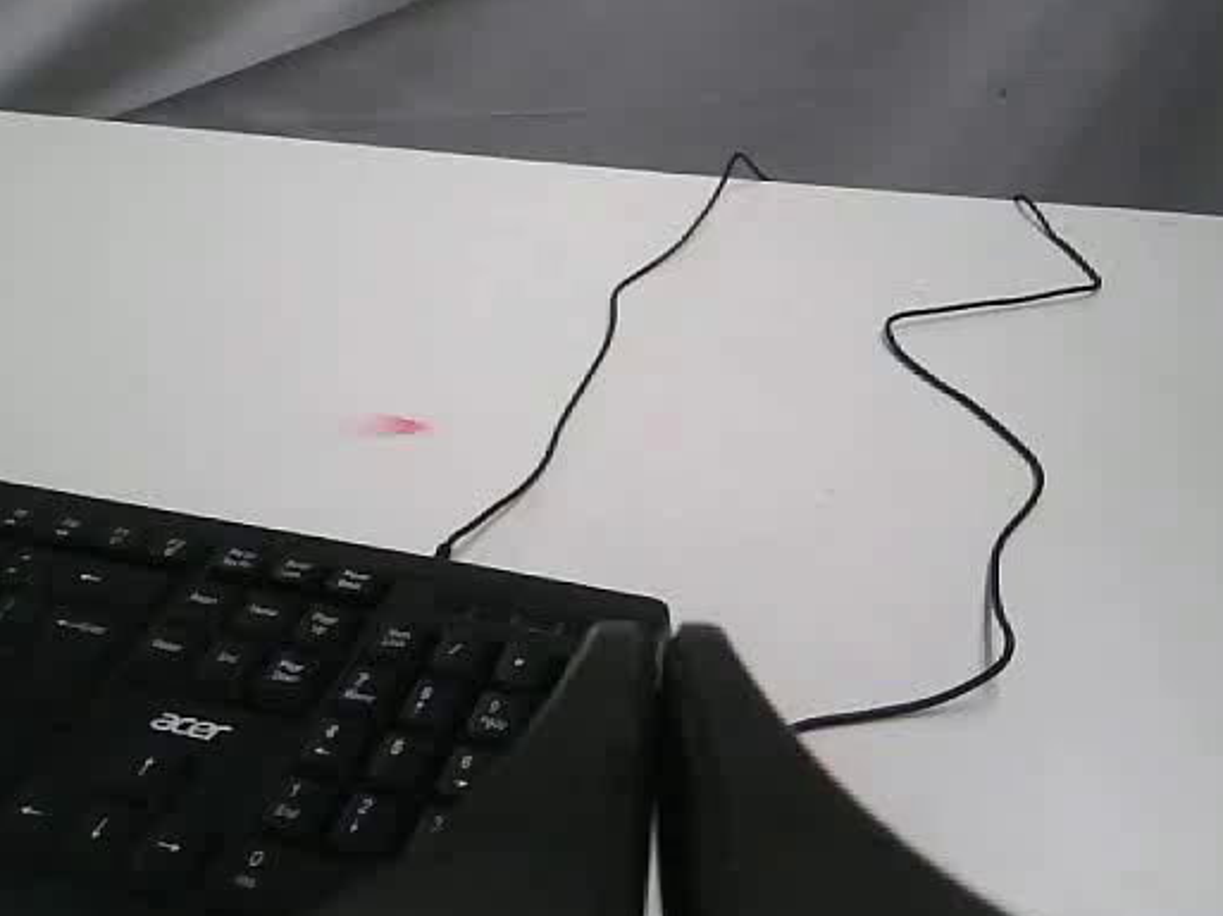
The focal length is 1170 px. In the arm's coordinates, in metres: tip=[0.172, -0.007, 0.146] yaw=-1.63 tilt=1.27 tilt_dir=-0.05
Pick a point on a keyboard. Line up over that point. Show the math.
Keyboard: pixel (191, 678)
Spot straight below the gripper: below the image
Gap right in the image ≈ -0.126 m
Gap up in the image ≈ 0.145 m
Image right, in the arm's axes = (cos(yaw), sin(yaw)) = (cos(-1.63), sin(-1.63)) = (-0.059, -0.998)
Image up, in the arm's axes = (-sin(yaw), cos(yaw)) = (0.998, -0.059)
Move = gap right × image right + gap up × image up = -0.126 × (-0.059, -0.998) + 0.145 × (0.998, -0.059) = (0.152, 0.117) m
Target = tip + move = (0.172, -0.007) + (0.152, 0.117) = (0.324, 0.110) m
Distance to move = √(0.152² + 0.117²) = 0.192 m
Lined up before moving (within 0.02 m)? 0.192 ≥ 0.02, so no
